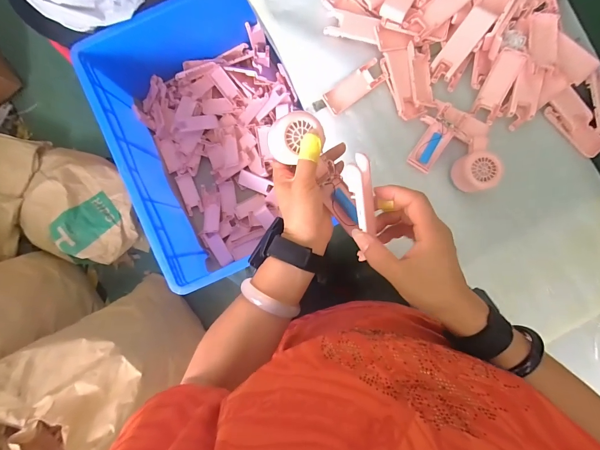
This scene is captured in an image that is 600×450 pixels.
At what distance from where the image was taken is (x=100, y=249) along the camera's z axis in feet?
3.56

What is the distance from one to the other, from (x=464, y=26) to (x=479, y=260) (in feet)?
1.21

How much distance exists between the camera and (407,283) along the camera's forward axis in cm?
29.3

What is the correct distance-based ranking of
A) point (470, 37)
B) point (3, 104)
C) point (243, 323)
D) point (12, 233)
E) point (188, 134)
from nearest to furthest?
point (243, 323)
point (470, 37)
point (188, 134)
point (12, 233)
point (3, 104)

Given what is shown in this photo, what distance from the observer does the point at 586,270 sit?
1.649 ft

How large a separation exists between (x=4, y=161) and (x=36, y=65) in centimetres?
44.0

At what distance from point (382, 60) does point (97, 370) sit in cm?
98.1

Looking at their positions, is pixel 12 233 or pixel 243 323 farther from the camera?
pixel 12 233

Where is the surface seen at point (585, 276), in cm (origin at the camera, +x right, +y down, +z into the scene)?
(45.3, 8.1, 50.2)

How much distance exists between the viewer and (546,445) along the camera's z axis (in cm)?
21.0

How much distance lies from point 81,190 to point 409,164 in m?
1.10

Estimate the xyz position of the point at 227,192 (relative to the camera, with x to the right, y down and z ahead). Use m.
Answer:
(-0.182, -0.083, 0.797)

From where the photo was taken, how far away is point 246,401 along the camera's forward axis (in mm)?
221

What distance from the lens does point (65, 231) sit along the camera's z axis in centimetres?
105.4

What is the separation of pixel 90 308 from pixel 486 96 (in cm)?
130.3

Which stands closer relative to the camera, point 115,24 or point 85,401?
point 115,24

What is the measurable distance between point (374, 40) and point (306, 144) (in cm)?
27.3

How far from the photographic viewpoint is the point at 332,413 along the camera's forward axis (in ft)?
0.69

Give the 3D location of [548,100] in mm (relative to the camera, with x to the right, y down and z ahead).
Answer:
(386, -193, 491)

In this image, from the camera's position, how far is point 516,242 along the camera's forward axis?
1.690ft

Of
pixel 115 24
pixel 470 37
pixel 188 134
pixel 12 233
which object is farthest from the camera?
pixel 12 233

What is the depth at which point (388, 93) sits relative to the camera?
0.51m

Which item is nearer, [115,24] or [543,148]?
[543,148]
